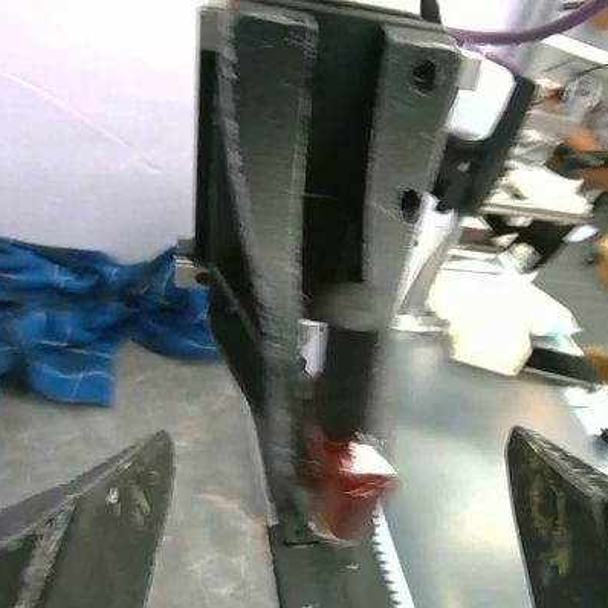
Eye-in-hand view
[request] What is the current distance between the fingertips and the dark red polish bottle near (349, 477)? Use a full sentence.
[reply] From the fingertips, the distance to the dark red polish bottle near (349, 477) comes to 11 mm.
